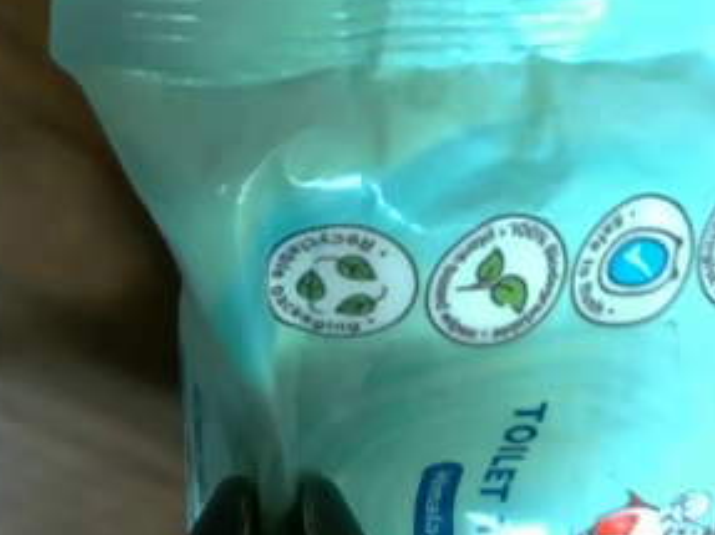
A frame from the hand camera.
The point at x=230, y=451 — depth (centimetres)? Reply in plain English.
The distance from the camera to the point at x=230, y=451 is 9.9 centimetres.

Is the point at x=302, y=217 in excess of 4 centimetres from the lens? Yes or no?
yes

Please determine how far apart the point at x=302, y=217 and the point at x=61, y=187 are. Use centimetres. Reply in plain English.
The Euclidean distance from the point at x=302, y=217 to the point at x=61, y=187 measures 2.8 centimetres.

